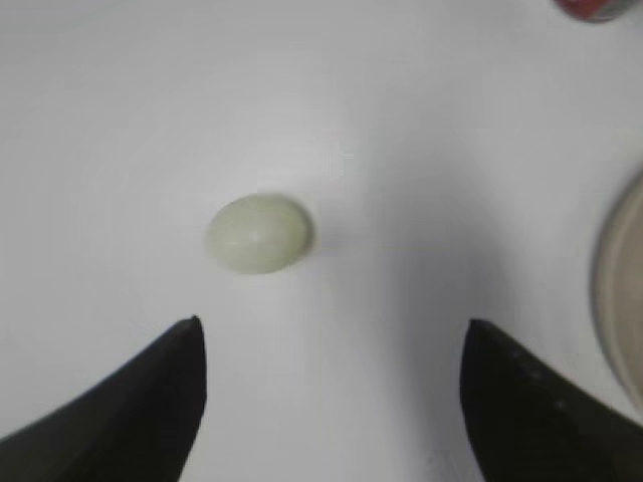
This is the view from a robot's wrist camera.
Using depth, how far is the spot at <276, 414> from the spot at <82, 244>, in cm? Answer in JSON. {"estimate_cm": 17}
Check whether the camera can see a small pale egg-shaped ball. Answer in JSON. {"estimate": true}
